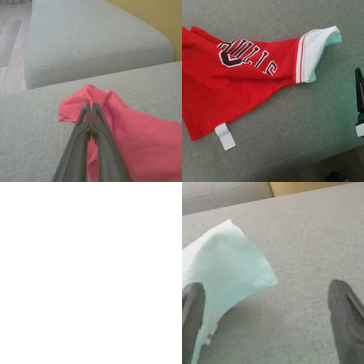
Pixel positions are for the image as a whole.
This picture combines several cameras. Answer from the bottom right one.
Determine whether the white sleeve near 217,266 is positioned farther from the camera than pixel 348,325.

Yep.

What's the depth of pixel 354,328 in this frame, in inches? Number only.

3.4

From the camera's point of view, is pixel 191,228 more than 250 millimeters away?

Yep.

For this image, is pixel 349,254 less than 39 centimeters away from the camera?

Yep.

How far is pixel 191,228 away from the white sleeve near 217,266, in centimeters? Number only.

20.5

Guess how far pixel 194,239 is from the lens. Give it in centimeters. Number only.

35.9

